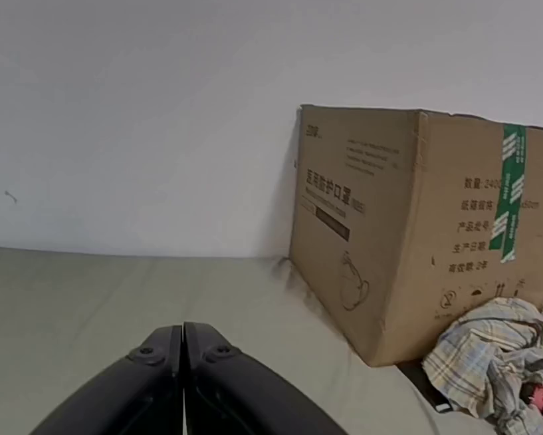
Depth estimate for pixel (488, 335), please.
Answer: ~65.4 centimetres
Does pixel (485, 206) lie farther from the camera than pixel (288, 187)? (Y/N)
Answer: N
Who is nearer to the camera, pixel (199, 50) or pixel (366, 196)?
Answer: Pixel (366, 196)
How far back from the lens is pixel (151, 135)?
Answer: ~107.4 centimetres
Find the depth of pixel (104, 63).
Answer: ~97.3 centimetres
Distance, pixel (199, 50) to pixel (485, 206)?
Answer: ~87.3 centimetres
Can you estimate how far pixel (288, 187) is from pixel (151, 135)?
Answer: ~46.7 centimetres
